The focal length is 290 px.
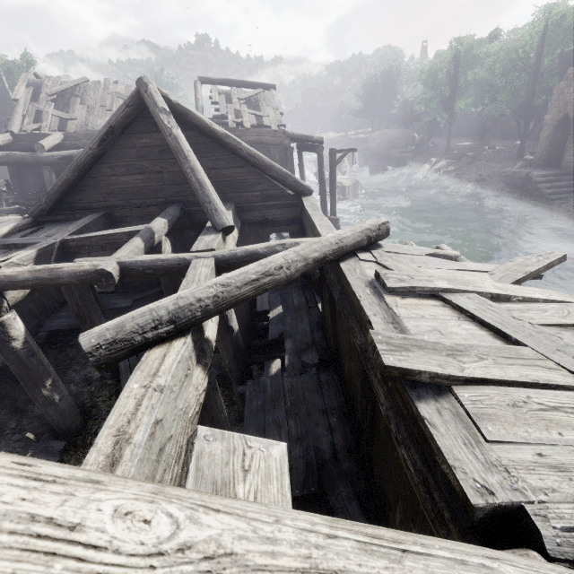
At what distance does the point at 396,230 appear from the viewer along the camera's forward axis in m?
21.7

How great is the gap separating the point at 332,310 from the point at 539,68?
3519 centimetres

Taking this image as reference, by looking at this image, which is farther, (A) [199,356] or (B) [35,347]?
(B) [35,347]

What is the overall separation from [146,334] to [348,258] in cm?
315

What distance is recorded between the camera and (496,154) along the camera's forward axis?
32312 mm

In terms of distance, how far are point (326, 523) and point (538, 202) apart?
93.9 ft

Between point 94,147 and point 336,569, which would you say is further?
point 94,147

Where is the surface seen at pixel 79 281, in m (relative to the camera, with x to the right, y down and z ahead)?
(-3.68, -0.10, 5.09)

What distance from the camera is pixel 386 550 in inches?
33.6

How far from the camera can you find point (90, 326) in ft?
25.6

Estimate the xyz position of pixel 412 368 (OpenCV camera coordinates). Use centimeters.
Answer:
(101, 66, 232)

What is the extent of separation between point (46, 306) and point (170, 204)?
18.0ft

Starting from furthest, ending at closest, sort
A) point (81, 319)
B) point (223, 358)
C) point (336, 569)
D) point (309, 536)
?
point (81, 319)
point (223, 358)
point (309, 536)
point (336, 569)

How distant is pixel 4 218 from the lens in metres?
10.3

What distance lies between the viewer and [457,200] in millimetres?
25312

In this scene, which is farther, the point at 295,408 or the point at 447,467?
the point at 295,408

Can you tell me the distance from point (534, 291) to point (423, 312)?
211 cm

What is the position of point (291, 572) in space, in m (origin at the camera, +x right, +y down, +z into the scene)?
(0.01, 0.66, 0.66)

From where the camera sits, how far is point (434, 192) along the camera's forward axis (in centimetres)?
2823

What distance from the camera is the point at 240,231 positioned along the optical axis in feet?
32.1

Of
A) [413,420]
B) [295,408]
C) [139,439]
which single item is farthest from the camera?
[295,408]

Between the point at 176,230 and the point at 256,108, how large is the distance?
12.1m

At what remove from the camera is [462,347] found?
2.72 metres
